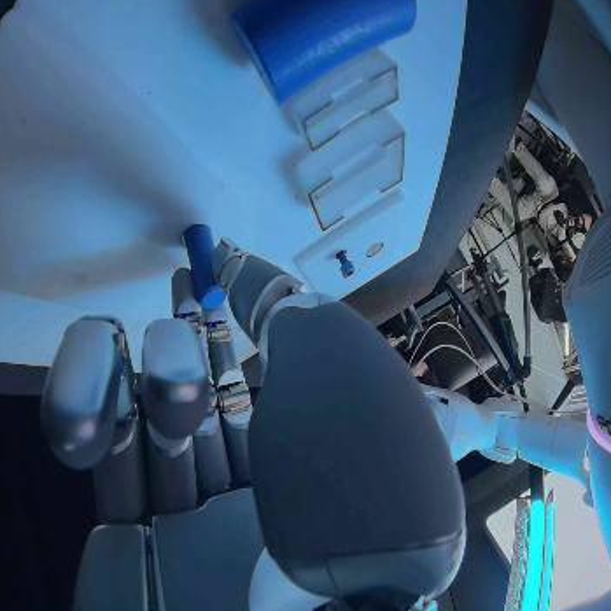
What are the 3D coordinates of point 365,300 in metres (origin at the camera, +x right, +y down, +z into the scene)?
(0.110, -0.009, 0.432)

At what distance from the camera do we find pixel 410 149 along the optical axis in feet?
0.541

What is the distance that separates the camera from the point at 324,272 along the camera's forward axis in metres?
0.254

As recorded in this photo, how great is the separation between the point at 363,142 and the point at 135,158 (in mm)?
117

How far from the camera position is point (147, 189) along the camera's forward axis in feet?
0.323

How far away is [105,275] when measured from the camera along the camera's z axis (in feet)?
0.384

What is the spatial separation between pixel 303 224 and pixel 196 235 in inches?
3.55

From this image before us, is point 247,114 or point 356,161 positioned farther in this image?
point 356,161

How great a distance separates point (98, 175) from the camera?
7.7 cm

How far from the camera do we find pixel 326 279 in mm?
271

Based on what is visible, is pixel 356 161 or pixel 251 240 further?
pixel 251 240

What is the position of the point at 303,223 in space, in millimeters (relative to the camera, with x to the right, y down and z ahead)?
(-1, -53, 186)

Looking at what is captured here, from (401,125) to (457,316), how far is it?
5.357 feet

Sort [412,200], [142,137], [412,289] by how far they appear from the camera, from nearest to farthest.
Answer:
[142,137]
[412,200]
[412,289]

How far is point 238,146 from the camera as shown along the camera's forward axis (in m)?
0.110

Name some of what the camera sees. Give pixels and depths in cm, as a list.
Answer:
- small blue peg [200, 263]: 11.5 cm

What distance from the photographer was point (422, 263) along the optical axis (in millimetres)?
430

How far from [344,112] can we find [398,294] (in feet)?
1.540
